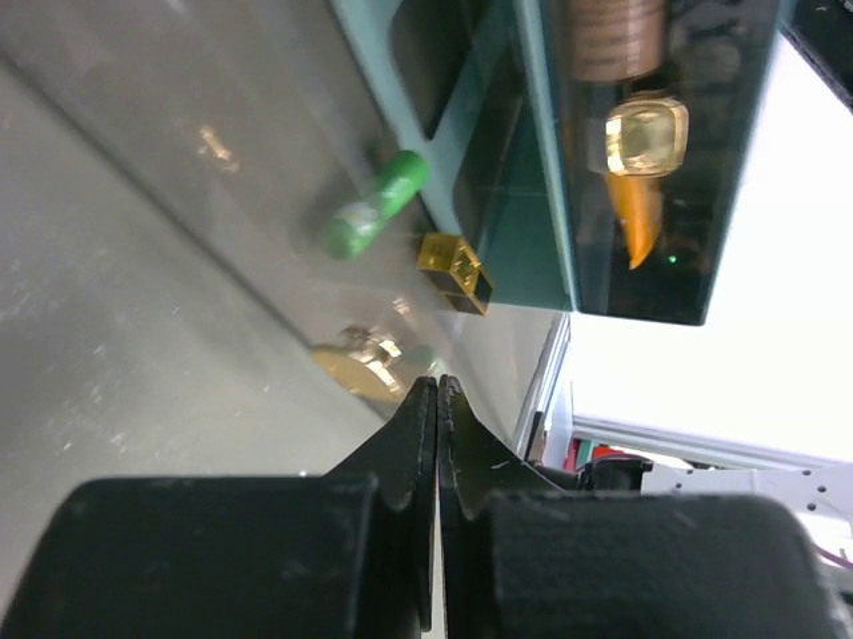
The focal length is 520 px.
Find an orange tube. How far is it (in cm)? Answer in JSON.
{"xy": [637, 213], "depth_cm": 27.1}
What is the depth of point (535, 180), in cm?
41.5
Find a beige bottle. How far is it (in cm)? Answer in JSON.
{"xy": [616, 29], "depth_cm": 19.7}
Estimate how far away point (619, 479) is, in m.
0.569
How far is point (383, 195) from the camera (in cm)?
25.4
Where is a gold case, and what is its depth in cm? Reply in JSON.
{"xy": [647, 133], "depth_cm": 20.4}
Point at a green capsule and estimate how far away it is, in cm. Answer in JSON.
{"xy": [376, 204], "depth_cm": 25.7}
